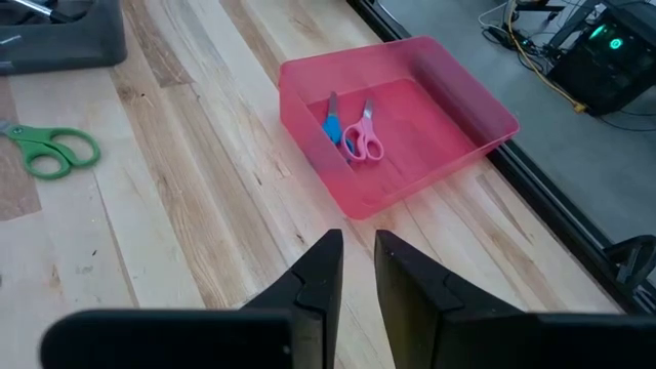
Were the pink-handled scissors moved across to the gripper's other side, would it appear left of the gripper in the image?

Yes.

Would a small leftward shift of the gripper, as seen by the wrist camera, take it away from or toward the pink-handled scissors?

Away from.

